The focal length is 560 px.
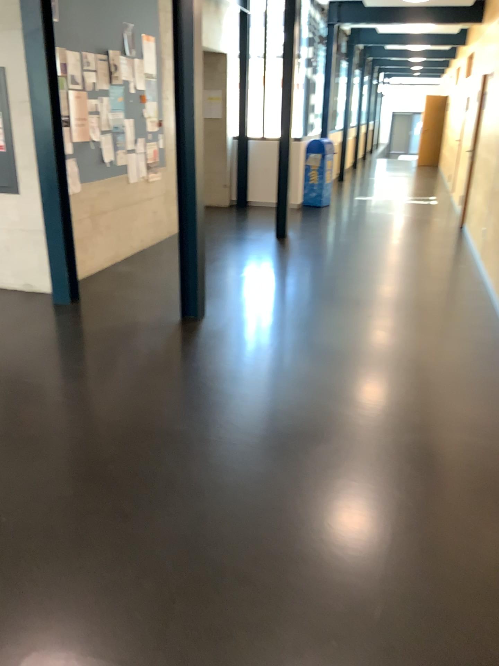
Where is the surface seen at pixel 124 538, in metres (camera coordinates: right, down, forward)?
(-0.47, 0.80, 2.10)

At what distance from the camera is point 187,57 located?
3.78m

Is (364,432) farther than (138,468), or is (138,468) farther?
(364,432)

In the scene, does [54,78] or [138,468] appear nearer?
[138,468]

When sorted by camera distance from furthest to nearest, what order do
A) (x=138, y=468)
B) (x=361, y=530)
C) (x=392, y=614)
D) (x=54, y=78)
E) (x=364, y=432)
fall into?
(x=54, y=78) > (x=364, y=432) > (x=138, y=468) > (x=361, y=530) > (x=392, y=614)

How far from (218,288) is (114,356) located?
156 centimetres

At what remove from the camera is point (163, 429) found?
284cm

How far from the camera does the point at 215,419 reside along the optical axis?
2.95m

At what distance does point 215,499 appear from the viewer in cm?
233

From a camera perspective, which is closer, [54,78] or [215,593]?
[215,593]

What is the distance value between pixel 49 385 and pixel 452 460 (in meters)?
2.23

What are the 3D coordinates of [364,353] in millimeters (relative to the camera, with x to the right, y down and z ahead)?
(781, 190, 3768)

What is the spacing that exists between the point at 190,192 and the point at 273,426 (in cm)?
197

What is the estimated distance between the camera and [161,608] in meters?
1.81

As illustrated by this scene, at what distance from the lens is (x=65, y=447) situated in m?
2.65

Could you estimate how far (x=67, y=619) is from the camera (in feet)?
5.79

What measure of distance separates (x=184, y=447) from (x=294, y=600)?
1.01 m

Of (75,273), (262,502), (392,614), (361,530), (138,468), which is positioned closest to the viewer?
(392,614)

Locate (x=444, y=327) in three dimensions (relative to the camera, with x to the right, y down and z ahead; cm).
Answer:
(149, 2, 425)

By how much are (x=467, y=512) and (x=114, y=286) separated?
358 cm

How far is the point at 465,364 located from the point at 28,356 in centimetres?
285

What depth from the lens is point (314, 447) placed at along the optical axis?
2715 mm

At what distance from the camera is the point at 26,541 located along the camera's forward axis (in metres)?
2.08
